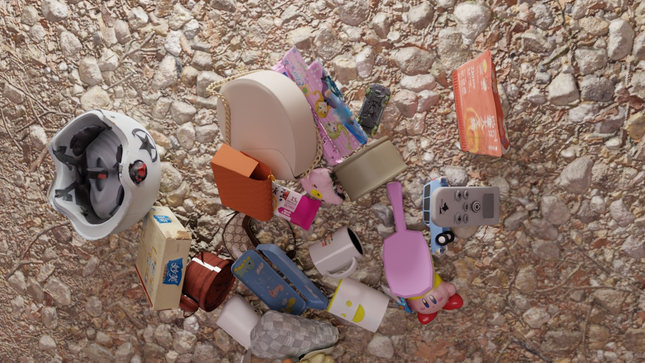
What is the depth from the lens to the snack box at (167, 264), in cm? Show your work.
Edges: (169, 209), (153, 310)
True span across the line of sight ≈ 21.5 cm
Apparent span = √((169 − 153)² + (310 − 209)²) = 102 px
Focal length ≈ 460 px
Depth = focal length × true span / apparent span = 460 × 21.5 / 102 = 97.0 cm
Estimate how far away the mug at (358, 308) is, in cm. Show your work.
Edges: (334, 292), (383, 316)
True span across the line of sight ≈ 11.1 cm
Apparent span = √((383 − 334)² + (316 − 292)²) = 55 px
Depth = focal length × true span / apparent span = 460 × 11.1 / 55 = 92.8 cm
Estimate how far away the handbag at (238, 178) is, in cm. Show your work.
Edges: (222, 144), (268, 220)
True span across the line of sight ≈ 17.0 cm
Apparent span = √((268 − 222)² + (220 − 144)²) = 89 px
Depth = focal length × true span / apparent span = 460 × 17.0 / 89 = 87.9 cm
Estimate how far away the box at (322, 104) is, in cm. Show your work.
Edges: (287, 50), (349, 155)
True span across the line of sight ≈ 23.4 cm
Apparent span = √((349 − 287)² + (155 − 50)²) = 122 px
Depth = focal length × true span / apparent span = 460 × 23.4 / 122 = 88.2 cm
